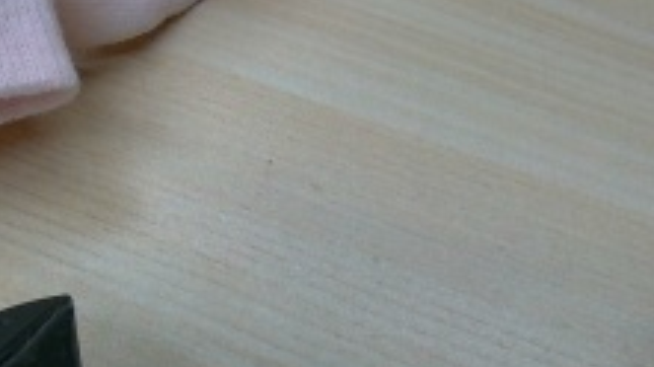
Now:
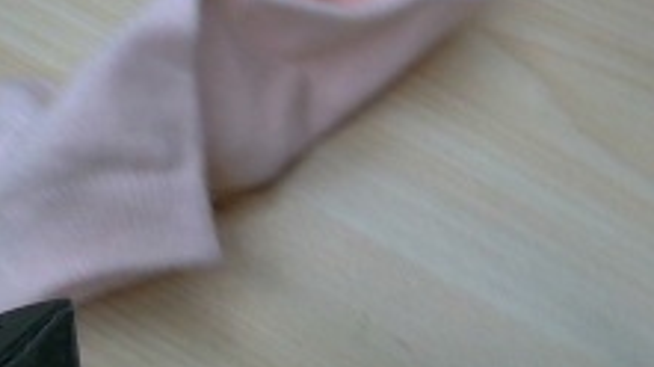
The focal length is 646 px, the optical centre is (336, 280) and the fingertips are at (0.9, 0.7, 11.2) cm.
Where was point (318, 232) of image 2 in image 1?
[207, 85]
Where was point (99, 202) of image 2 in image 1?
out of view
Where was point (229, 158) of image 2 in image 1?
out of view
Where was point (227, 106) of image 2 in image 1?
out of view
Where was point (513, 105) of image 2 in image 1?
out of view
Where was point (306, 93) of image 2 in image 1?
out of view
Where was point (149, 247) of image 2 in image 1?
out of view
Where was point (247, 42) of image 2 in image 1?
out of view
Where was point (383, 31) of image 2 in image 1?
out of view
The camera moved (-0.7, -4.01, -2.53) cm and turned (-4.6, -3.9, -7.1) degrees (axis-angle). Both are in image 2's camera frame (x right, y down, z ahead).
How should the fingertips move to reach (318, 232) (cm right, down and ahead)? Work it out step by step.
Same point in image 1: (207, 85)
Lens distortion: small
Without the rotation = (207, 85) rotated by (4.6, 3.9, 7.1) degrees = (278, 17)
Disparity in y = 17 - 232 = -215 px
Pixels from centre = 17 - 280 = -263 px
Depth = (focal length × move down - pixels from centre × move ahead) / disparity = (646 × (-4.01) - (-263) × (-2.53)) / (-215) = (-2590.46 - 665.39) / (-215) = -3255.85 / (-215) = 15.1 cm
Right of the camera = (x - centre x) × depth / focal length = (318 - 336) × 15.1 / 646 = -0.4 cm
Down from the camera = (y - centre y) × depth / focal length = (232 - 280) × 15.1 / 646 = -1.1 cm
Offset = (right, down, depth) - fingertips = (-0.4, -1.1, 15.1) - (0.9, 0.7, 11.2) = (-1.3, -1.8, 3.9) cm
Between the fingers? no
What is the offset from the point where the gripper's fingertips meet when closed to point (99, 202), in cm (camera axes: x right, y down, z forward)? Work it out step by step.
Same point in image 1: out of view, so can't triangulate
Depth by eye ≈ 12.6 cm
Right of the camera = (x - centre x) × depth / focal length = (99 - 336) × 12.6 / 646 = -4.6 cm
Down from the camera = (y - centre y) × depth / focal length = (202 - 280) × 12.6 / 646 = -1.5 cm
Offset = (right, down, depth) - fingertips = (-4.6, -1.5, 12.6) - (0.9, 0.7, 11.2) = (-5.5, -2.2, 1.4) cm
Between the fingers? no
